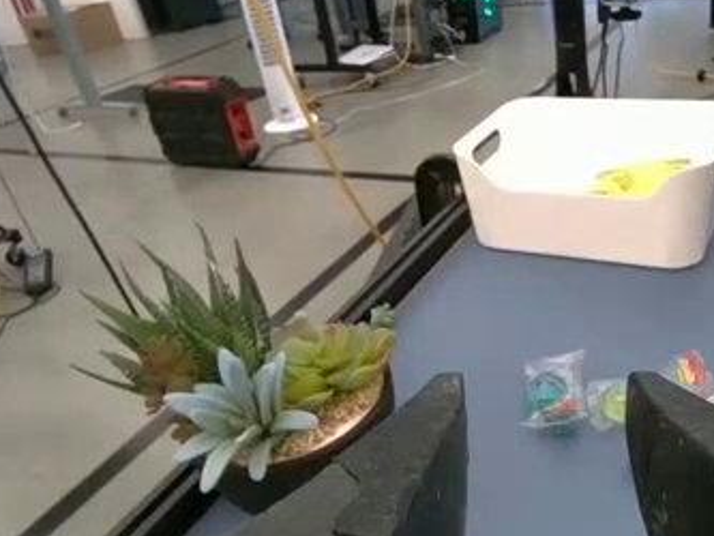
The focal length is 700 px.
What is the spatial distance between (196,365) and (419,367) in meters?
0.159

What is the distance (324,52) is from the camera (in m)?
4.521

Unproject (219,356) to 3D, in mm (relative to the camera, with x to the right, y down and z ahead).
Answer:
(-54, 37, 296)

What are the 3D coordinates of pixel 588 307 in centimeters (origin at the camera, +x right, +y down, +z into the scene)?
(15.4, 2.6, 44.4)

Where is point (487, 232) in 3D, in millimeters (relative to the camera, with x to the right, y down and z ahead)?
(102, -27, 534)

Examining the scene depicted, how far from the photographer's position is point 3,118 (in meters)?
4.857

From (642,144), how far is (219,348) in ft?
1.282

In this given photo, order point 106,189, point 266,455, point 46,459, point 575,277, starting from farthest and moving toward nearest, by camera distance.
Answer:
point 106,189
point 46,459
point 575,277
point 266,455

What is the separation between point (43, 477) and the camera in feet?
5.885

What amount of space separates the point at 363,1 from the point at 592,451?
4694 millimetres

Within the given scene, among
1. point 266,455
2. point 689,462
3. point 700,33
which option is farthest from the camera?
point 700,33

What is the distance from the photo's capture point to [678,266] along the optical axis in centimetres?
45.8

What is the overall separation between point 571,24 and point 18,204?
8.810 feet

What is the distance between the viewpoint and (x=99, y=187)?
3.565 m

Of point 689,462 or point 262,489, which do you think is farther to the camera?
point 262,489

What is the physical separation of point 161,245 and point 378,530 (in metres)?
2.870

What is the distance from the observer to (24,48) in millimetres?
6044

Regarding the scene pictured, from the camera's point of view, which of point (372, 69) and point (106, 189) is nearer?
point (106, 189)

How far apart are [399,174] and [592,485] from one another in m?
2.701

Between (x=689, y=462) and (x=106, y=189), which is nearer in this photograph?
(x=689, y=462)

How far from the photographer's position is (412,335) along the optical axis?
46.2 cm

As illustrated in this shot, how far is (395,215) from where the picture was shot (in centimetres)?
263.4

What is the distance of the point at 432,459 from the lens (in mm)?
74
